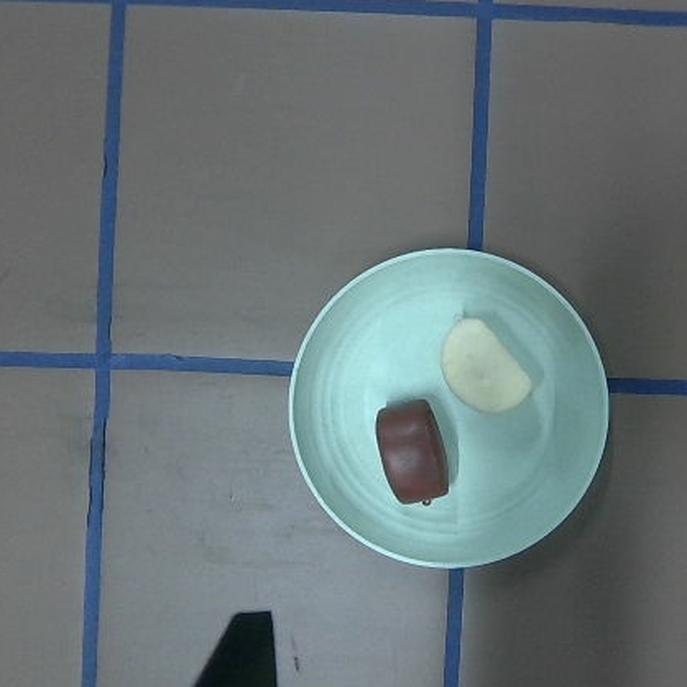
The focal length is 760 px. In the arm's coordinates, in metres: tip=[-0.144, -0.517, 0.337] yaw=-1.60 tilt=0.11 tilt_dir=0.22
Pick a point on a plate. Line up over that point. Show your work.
Plate: pixel (373, 352)
Spot straight below the gripper: (476, 439)
Offset right in the picture ≈ -0.067 m
Offset up in the picture ≈ 0.058 m
Picture right, in the arm's axes = (cos(yaw), sin(yaw)) = (cos(-1.60), sin(-1.60)) = (-0.029, -1.000)
Picture up, in the arm's axes = (-sin(yaw), cos(yaw)) = (1.000, -0.029)
Move = offset right * picture right + offset up * picture up = -0.067 * (-0.029, -1.000) + 0.058 * (1.000, -0.029) = (0.060, 0.065) m
Goal = tip + move = (-0.144, -0.517) + (0.060, 0.065) = (-0.084, -0.452) m
Distance to move = sqrt(0.060^2 + 0.065^2) = 0.088 m
Lined up to begin with (within 0.02 m)? 0.088 >= 0.02, so no
